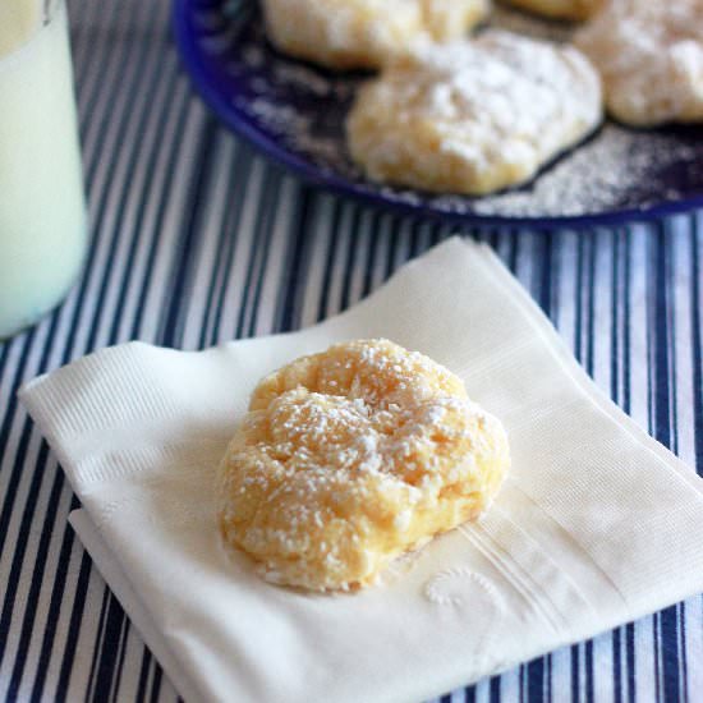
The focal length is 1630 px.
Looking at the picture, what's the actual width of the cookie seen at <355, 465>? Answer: About 2.2in.
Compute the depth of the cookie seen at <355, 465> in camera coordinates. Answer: About 12.3in.
